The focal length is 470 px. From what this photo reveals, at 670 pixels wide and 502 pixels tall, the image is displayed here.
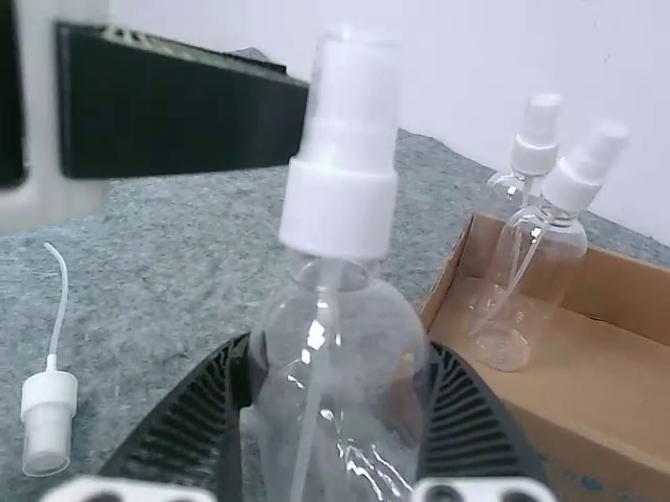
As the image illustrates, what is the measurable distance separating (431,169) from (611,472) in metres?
0.443

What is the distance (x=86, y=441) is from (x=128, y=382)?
0.116 feet

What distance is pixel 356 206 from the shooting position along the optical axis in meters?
0.102

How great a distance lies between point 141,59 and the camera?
0.086m

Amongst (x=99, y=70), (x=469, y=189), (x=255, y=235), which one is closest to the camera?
(x=99, y=70)

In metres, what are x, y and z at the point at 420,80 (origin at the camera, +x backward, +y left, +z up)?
(-0.647, -0.104, 0.236)

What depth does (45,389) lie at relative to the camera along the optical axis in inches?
8.73

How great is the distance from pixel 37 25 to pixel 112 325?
236 mm

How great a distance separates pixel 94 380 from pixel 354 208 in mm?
215

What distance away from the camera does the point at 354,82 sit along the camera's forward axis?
10.0cm

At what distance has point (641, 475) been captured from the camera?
19.8 cm

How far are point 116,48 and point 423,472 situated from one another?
93 millimetres

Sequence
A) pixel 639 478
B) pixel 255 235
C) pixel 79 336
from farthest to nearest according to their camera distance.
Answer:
pixel 255 235 > pixel 79 336 > pixel 639 478

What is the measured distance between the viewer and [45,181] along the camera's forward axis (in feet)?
0.284

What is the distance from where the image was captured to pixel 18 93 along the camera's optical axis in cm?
7.8

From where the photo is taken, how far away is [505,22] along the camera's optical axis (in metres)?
0.541

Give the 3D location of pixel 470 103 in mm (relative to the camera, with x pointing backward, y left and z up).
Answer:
(-612, -163, 193)

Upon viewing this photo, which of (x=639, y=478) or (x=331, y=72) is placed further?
(x=639, y=478)

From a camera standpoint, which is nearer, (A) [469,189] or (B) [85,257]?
(B) [85,257]

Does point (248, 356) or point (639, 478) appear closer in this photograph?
point (248, 356)

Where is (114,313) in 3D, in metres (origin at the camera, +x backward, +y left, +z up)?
(-0.288, 0.139, -0.037)

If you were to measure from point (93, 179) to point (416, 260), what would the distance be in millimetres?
393

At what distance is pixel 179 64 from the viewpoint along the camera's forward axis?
0.091 metres
